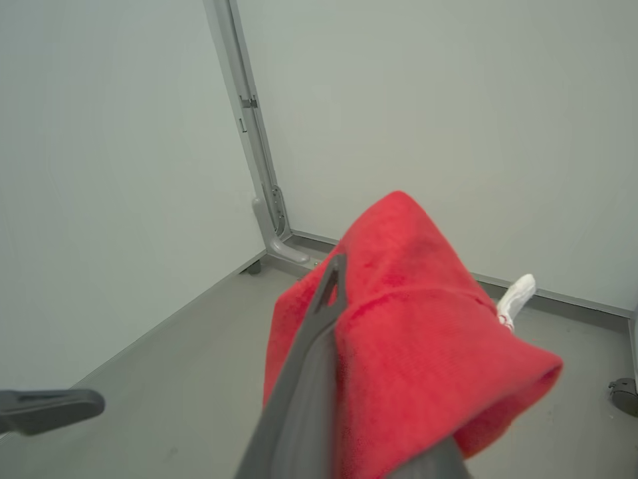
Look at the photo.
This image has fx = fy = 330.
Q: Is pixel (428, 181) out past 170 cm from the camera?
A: no
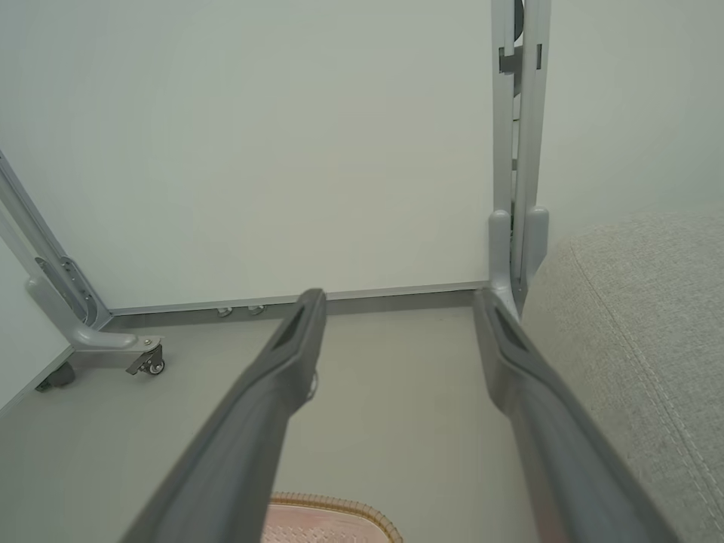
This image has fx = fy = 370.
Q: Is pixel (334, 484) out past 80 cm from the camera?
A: no
